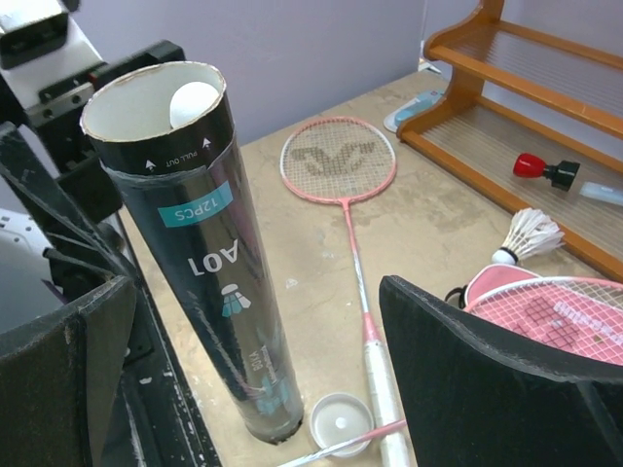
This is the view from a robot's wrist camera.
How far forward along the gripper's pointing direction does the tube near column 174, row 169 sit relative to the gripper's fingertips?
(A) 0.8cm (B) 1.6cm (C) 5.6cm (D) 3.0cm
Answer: (C) 5.6cm
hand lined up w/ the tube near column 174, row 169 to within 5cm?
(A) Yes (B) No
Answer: (A) Yes
